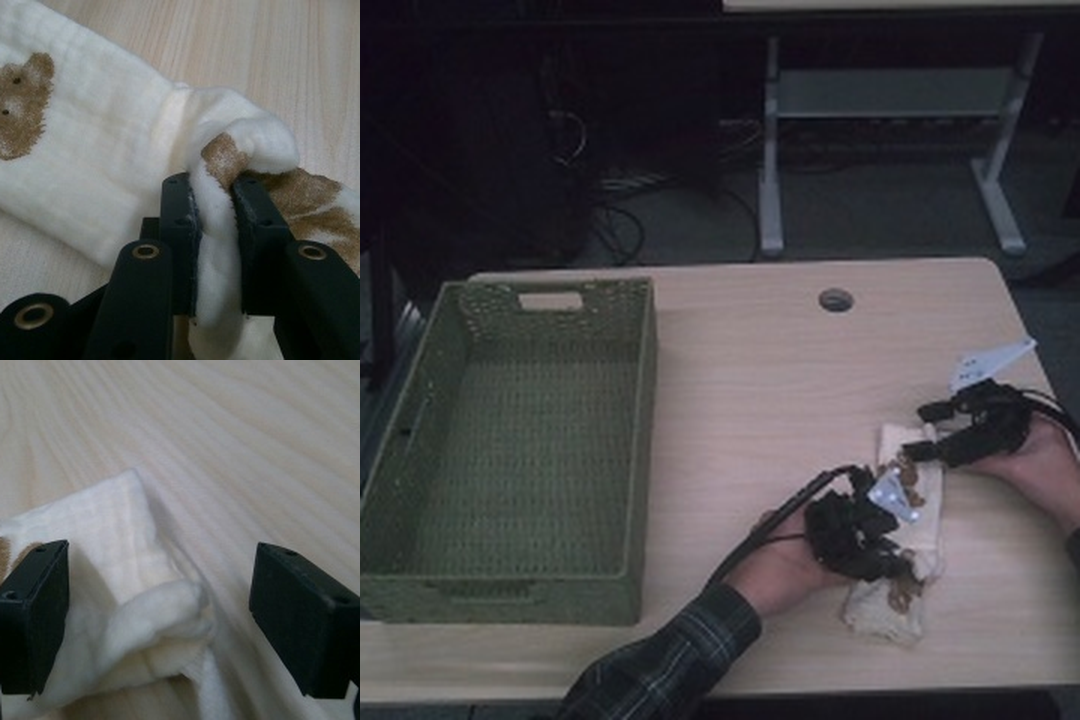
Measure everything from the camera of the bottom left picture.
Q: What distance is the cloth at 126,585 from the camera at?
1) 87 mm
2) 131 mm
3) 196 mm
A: 1
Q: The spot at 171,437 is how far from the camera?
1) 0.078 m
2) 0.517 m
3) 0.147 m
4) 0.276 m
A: 3
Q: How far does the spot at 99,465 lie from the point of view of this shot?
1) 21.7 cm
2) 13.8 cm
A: 2
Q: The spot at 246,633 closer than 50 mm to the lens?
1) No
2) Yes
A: 1
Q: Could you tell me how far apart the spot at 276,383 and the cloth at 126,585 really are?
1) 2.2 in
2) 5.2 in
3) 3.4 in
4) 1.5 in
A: 2
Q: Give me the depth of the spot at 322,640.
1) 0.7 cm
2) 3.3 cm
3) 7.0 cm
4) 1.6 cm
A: 3
